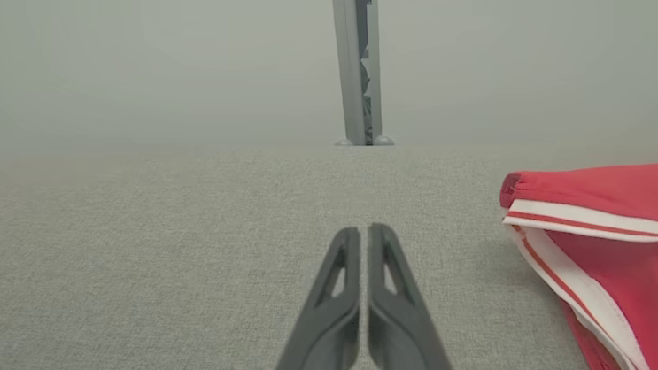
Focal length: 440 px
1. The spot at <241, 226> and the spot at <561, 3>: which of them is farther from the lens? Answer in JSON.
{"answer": "spot at <561, 3>"}
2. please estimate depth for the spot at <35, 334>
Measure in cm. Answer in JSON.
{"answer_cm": 28.9}
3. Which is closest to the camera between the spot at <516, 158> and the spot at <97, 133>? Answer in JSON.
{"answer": "spot at <516, 158>"}
